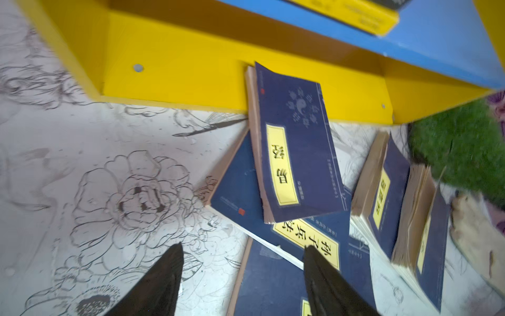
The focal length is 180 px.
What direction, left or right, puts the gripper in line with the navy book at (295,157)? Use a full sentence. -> The navy book at (295,157) is positioned to the gripper's right.
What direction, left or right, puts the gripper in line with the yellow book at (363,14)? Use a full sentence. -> The yellow book at (363,14) is positioned to the gripper's right.
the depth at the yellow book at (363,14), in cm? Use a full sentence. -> From the viewpoint of this photo, the yellow book at (363,14) is 11.3 cm away.
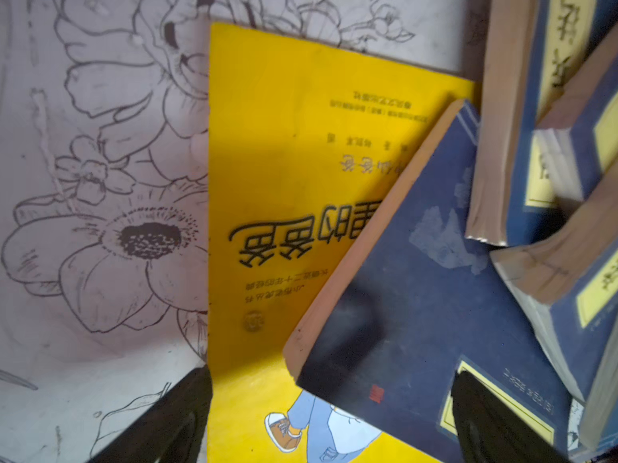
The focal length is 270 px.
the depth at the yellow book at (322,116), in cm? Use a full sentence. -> From the viewpoint of this photo, the yellow book at (322,116) is 10.7 cm away.
